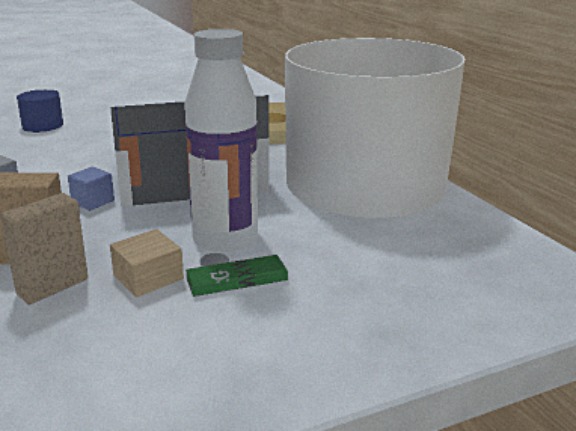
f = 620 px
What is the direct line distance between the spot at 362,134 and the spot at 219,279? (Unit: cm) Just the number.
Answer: 14.7
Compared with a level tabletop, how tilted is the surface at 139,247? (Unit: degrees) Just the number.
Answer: 0
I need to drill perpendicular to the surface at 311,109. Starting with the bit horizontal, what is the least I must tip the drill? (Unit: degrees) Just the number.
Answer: 1
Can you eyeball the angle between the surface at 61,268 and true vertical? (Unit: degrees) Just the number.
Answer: 0
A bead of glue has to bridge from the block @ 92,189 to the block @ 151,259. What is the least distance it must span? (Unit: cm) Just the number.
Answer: 9.3
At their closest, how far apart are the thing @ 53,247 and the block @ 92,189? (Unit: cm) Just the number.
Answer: 8.3
